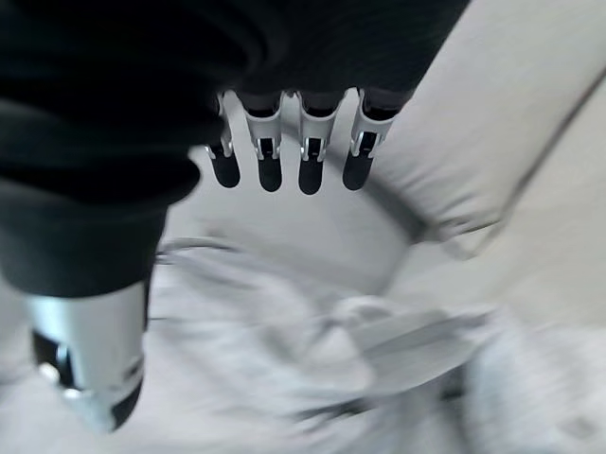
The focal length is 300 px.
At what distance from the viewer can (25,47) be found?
3.8 centimetres

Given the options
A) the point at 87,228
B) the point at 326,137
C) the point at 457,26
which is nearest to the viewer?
the point at 87,228

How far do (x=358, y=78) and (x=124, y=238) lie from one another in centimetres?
6.3

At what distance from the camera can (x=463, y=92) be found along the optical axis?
0.372 m

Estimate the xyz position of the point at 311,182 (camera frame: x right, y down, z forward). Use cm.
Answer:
(1.5, -3.8, 19.3)

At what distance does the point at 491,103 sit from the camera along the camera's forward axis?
373 millimetres

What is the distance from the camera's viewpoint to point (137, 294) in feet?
0.207

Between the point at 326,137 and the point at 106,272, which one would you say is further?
the point at 326,137

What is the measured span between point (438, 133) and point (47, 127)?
1.464 ft

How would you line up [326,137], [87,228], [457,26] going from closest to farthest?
[87,228] → [326,137] → [457,26]

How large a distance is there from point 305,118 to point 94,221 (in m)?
0.121

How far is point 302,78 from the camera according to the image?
71 mm

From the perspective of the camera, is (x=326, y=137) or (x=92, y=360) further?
(x=326, y=137)

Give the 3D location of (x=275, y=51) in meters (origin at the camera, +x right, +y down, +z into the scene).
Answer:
(-0.003, -0.039, 0.061)

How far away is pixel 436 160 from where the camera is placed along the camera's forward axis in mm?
415

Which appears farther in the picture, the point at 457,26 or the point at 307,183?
the point at 457,26

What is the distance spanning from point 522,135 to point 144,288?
480mm

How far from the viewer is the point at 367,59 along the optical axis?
67 mm

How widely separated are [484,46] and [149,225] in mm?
449

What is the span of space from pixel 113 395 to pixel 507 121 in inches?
18.96

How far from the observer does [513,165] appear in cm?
39.5

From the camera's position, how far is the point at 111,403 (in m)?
0.070

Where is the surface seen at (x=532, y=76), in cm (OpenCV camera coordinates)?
(29.1, -19.8, 35.5)
